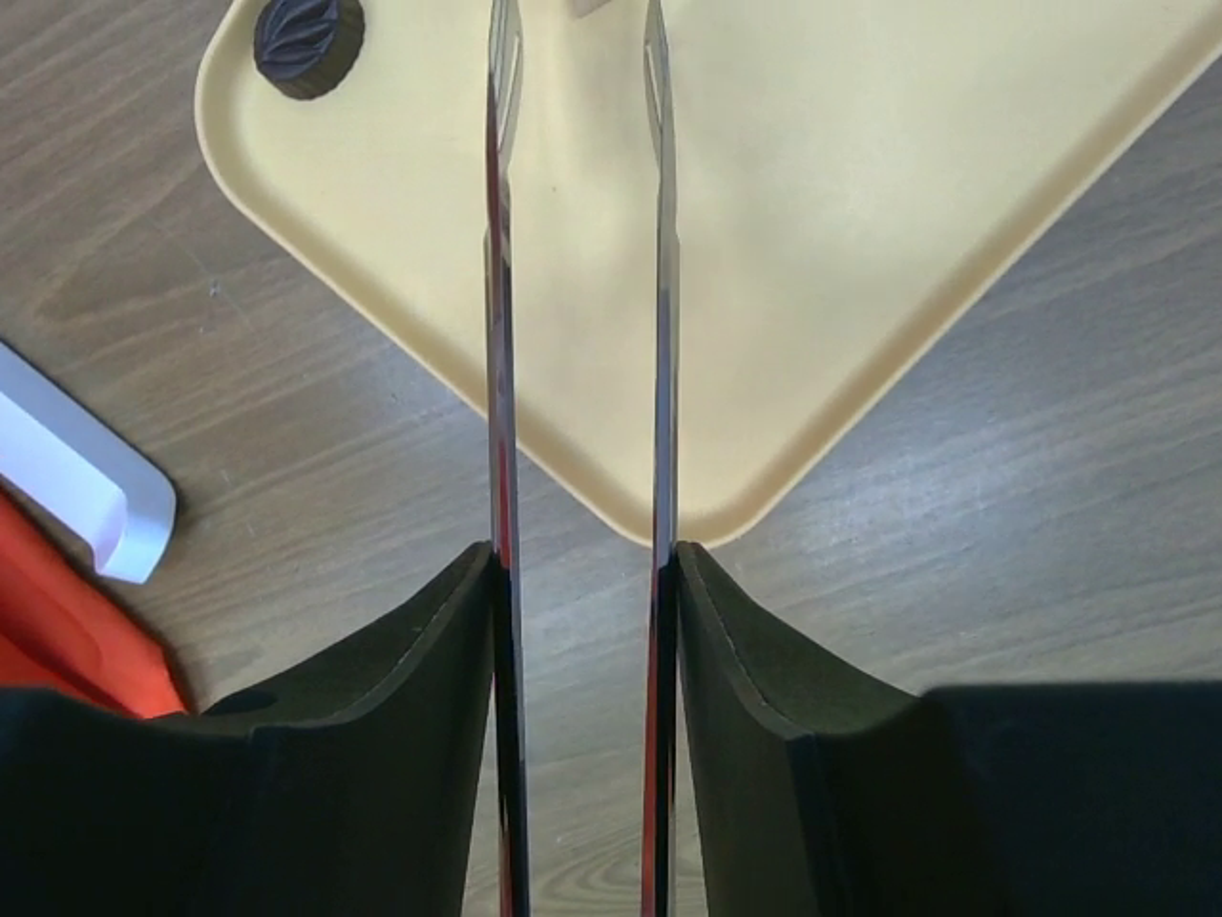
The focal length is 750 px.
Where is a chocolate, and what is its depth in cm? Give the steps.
Pixel: (308, 39)
Opposite edges: (254, 50), (359, 50)
Apparent span = 359 − 254 = 105 px
True span ≈ 3.0 cm
Distance from the camera = focal length × true span ÷ apparent span = 750 × 3.0 ÷ 105 = 21.4 cm
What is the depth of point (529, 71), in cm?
22.4
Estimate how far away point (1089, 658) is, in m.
0.25
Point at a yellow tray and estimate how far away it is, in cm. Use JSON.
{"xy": [860, 230], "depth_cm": 22.2}
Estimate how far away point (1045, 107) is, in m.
0.21
